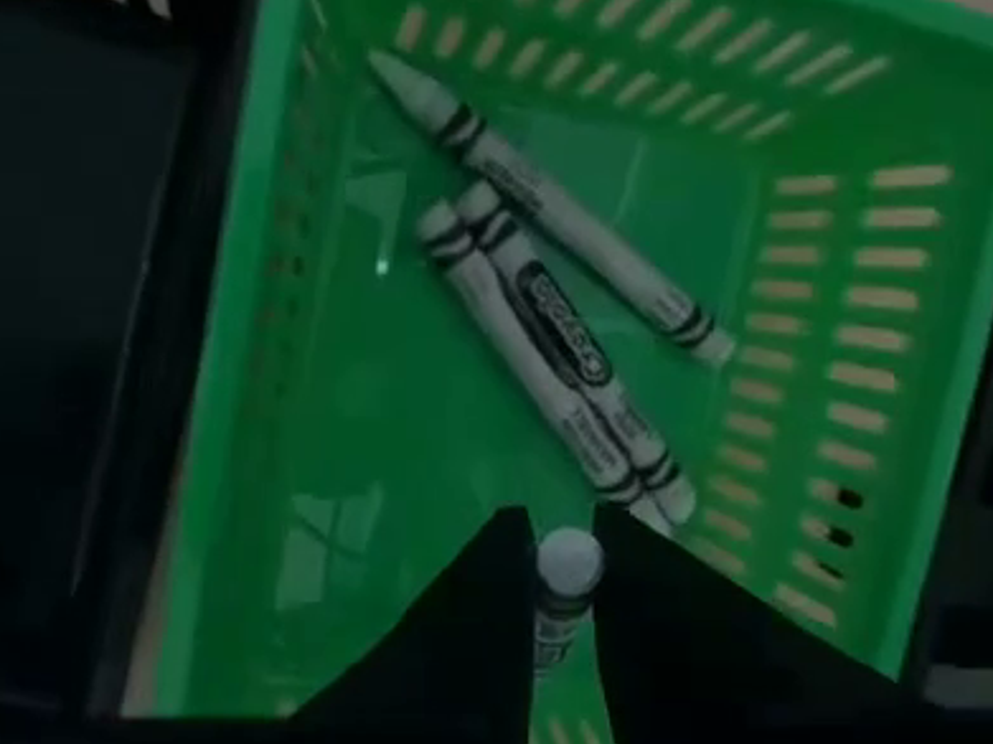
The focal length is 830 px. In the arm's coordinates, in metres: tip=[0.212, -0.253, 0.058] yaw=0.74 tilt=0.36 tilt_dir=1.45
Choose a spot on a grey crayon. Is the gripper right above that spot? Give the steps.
Grey crayon: pixel (562, 582)
Where the gripper would land: (459, 453)
Error right in the picture ~ -0.007 m (measured parallel to the ground, though from here the point appears right of the landing spot)
Error up in the picture ~ 0.001 m
Picture right, in the arm's axes = (cos(yaw), sin(yaw)) = (cos(0.74), sin(0.74)) = (0.738, 0.674)
Picture up, in the arm's axes = (-sin(yaw), cos(yaw)) = (-0.674, 0.738)
Move = error right * picture right + error up * picture up = -0.007 * (0.738, 0.674) + 0.001 * (-0.674, 0.738) = (-0.006, -0.004) m
New position = tip + move = (0.212, -0.253) + (-0.006, -0.004) = (0.206, -0.257) m
Distance to move = sqrt((-0.006)**2 + (-0.004)**2) = 0.007 m
Lined up (within 0.02 m)? 0.007 < 0.02, so yes
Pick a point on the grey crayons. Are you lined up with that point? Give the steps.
Grey crayons: pixel (549, 336)
Where the gripper would land: (459, 453)
Error right in the picture ~ 0.016 m
Error up in the picture ~ 0.025 m
Picture right, in the arm's axes = (cos(yaw), sin(yaw)) = (cos(0.74), sin(0.74)) = (0.738, 0.674)
Picture up, in the arm's axes = (-sin(yaw), cos(yaw)) = (-0.674, 0.738)
Move = error right * picture right + error up * picture up = 0.016 * (0.738, 0.674) + 0.025 * (-0.674, 0.738) = (-0.005, 0.029) m
New position = tip + move = (0.212, -0.253) + (-0.005, 0.029) = (0.207, -0.224) m
Distance to move = sqrt((-0.005)**2 + 0.029**2) = 0.029 m
Lined up (within 0.02 m)? 0.029 >= 0.02, so no
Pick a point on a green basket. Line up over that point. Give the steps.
Green basket: pixel (869, 262)
Where the gripper would land: (459, 453)
Error right in the picture ~ 0.066 m
Error up in the picture ~ 0.038 m
Picture right, in the arm's axes = (cos(yaw), sin(yaw)) = (cos(0.74), sin(0.74)) = (0.738, 0.674)
Picture up, in the arm's axes = (-sin(yaw), cos(yaw)) = (-0.674, 0.738)
Move = error right * picture right + error up * picture up = 0.066 * (0.738, 0.674) + 0.038 * (-0.674, 0.738) = (0.023, 0.073) m
New position = tip + move = (0.212, -0.253) + (0.023, 0.073) = (0.235, -0.180) m
Distance to move = sqrt(0.023**2 + 0.073**2) = 0.077 m
Already lined up (within 0.02 m)? 0.077 >= 0.02, so no
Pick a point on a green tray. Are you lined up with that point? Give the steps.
Green tray: pixel (869, 313)
Where the gripper would land: (459, 453)
Error right in the picture ~ 0.065 m
Error up in the picture ~ 0.029 m
Picture right, in the arm's axes = (cos(yaw), sin(yaw)) = (cos(0.74), sin(0.74)) = (0.738, 0.674)
Picture up, in the arm's axes = (-sin(yaw), cos(yaw)) = (-0.674, 0.738)
Move = error right * picture right + error up * picture up = 0.065 * (0.738, 0.674) + 0.029 * (-0.674, 0.738) = (0.028, 0.065) m
New position = tip + move = (0.212, -0.253) + (0.028, 0.065) = (0.240, -0.188) m
Distance to move = sqrt(0.028**2 + 0.065**2) = 0.071 m
Lined up (within 0.02 m)? 0.071 >= 0.02, so no
